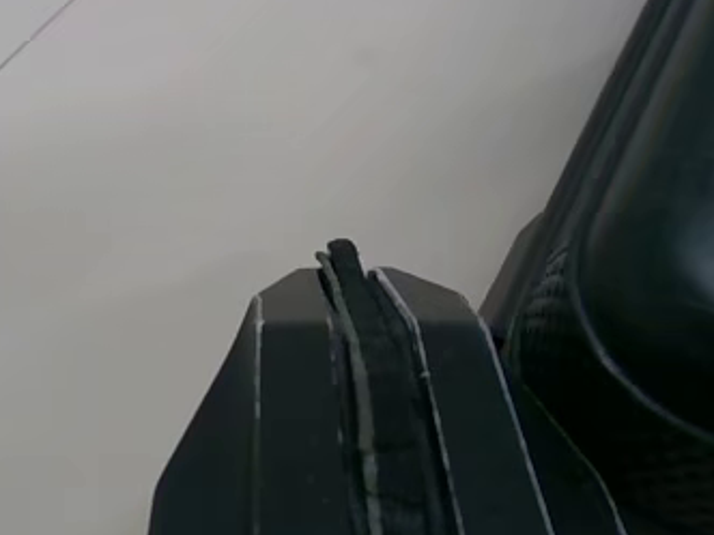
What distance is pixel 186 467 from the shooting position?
6.0cm

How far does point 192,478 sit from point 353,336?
0.060ft

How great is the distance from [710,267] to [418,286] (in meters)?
0.025

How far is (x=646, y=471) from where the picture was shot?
0.071 m

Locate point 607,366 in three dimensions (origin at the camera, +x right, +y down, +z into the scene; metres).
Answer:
(0.020, 0.008, 0.068)

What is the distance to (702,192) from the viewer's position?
71mm

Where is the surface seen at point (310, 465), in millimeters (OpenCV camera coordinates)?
(-3, 14, 58)

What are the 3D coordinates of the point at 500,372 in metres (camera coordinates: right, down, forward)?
(0.011, 0.008, 0.067)

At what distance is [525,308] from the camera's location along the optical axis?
0.080 metres

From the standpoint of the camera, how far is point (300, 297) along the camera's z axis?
75mm

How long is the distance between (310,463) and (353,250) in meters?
0.033

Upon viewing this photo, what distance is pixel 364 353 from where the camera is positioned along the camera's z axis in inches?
2.68

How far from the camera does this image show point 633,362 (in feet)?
0.221

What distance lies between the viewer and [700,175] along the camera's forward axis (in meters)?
0.072

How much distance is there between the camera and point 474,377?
6.6 cm
